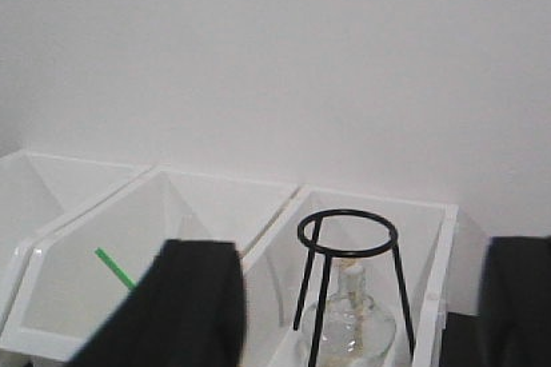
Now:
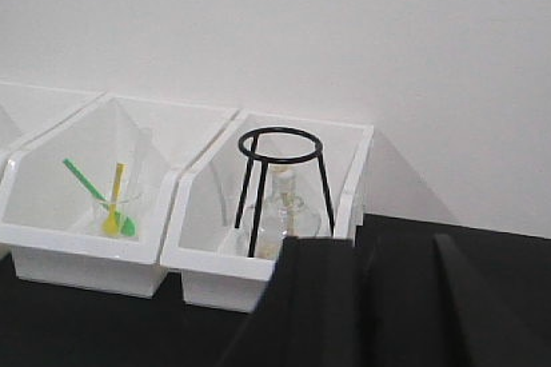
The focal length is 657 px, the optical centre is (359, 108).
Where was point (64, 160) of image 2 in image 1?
[97, 250]
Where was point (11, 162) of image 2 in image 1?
[37, 252]
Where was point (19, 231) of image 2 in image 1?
[39, 338]
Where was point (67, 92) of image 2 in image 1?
[113, 167]
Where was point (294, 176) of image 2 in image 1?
[363, 271]
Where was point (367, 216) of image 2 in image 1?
[451, 316]
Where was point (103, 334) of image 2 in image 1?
out of view
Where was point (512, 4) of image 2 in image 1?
out of view
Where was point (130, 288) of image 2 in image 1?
out of view
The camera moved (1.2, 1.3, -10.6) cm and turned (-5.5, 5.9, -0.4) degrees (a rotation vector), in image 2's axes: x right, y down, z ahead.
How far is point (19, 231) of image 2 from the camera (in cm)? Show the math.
In image 1: (39, 338)
Lens distortion: small
Corrected for the turn = (39, 338) rotated by (5.5, -5.9, 0.4) degrees = (-40, 278)
Disparity in x = -40 - 19 = -59 px
Pixels from centre = -40 - 359 = -399 px
Depth = (focal length * move right - pixels from centre * move ahead) / disparity = (657 * 1.2 - (-399) * (-10.6)) / (-59) = (788.4 - 4229.4) / (-59) = -3441 / (-59) = 58.3 cm
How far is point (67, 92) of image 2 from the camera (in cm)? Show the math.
In image 1: (113, 167)
Lens distortion: small
Corrected for the turn = (113, 167) rotated by (5.5, -5.9, 0.4) degrees = (33, 103)
Disparity in x = 33 - 67 = -34 px
Pixels from centre = 33 - 359 = -326 px
Depth = (focal length * move right - pixels from centre * move ahead) / disparity = (657 * 1.2 - (-326) * (-10.6)) / (-34) = (788.4 - 3455.6) / (-34) = -2667.2 / (-34) = 78.4 cm
